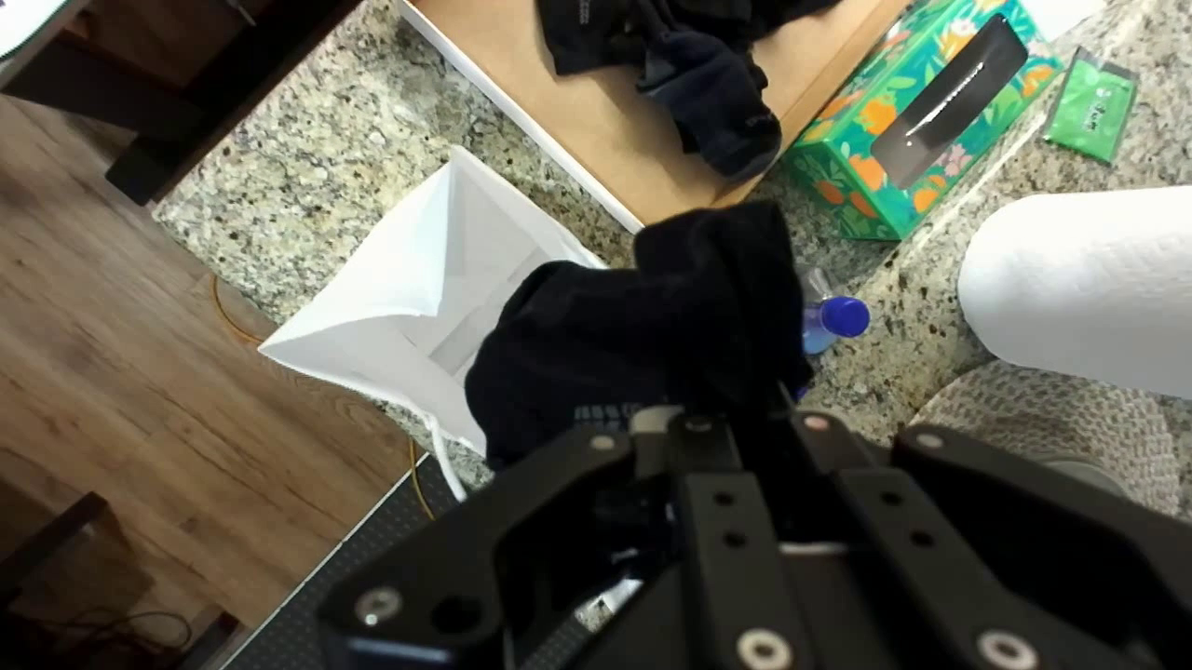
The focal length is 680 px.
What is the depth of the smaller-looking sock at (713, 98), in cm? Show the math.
True size: about 7.6 cm
Edge pixels: (678, 126), (750, 70)
Size in pixels = sqrt((750 - 678)^2 + (126 - 70)^2) = 91 px
Distance = focal length * true size / size in pixels = 680 * 7.6 / 91 = 56.8 cm
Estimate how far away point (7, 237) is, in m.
1.28
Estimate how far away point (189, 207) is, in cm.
56.5
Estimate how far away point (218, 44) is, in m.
1.28
